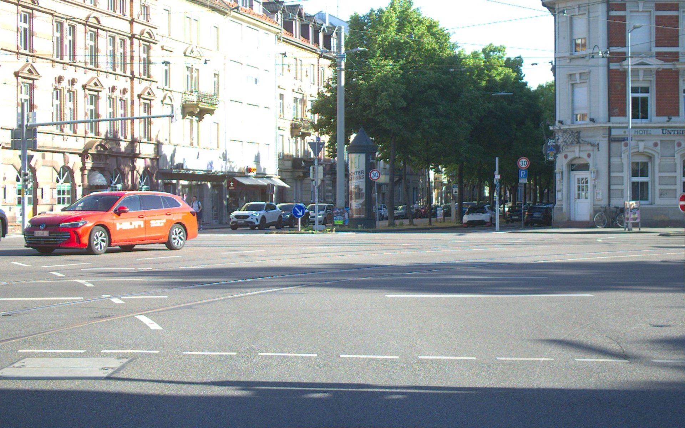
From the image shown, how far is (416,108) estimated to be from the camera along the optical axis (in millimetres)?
70472

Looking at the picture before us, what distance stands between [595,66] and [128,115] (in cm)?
2811

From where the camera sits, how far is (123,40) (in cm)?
7159

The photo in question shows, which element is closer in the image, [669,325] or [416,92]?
[669,325]

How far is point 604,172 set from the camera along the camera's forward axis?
5761 cm

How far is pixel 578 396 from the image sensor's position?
9104 mm

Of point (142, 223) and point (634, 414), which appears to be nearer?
point (634, 414)

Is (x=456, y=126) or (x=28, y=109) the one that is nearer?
(x=28, y=109)

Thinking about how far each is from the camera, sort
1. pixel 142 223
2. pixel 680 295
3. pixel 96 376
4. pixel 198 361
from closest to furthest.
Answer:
pixel 96 376 < pixel 198 361 < pixel 680 295 < pixel 142 223

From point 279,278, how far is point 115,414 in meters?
11.8

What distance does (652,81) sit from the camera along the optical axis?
57.6m

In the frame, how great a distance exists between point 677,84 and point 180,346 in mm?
49798

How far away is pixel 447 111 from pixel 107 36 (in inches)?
777

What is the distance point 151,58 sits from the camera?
74214 mm

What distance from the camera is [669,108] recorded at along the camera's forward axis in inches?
2265

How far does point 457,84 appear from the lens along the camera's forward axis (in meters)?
71.0

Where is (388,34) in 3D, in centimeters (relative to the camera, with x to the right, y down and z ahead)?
(271, -975, 6863)

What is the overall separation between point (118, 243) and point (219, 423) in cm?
2084

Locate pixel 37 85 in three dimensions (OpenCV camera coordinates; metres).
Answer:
(-15.37, -6.27, 62.21)

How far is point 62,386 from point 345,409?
6.97 feet

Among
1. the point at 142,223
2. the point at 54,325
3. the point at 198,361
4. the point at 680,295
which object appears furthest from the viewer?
the point at 142,223

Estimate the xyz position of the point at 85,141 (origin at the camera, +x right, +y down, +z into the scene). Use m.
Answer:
(-13.94, -3.69, 66.80)

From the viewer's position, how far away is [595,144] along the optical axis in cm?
5828
